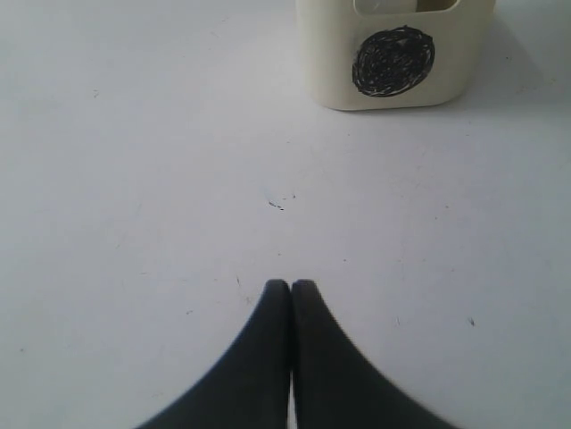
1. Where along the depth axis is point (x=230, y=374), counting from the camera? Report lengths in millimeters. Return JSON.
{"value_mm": 74}
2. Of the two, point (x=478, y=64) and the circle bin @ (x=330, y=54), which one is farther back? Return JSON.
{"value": "point (x=478, y=64)"}
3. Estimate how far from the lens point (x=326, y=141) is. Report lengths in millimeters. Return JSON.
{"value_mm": 377}
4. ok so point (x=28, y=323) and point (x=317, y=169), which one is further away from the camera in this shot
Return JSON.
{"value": "point (x=317, y=169)"}
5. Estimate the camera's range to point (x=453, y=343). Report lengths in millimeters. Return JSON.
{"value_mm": 236}
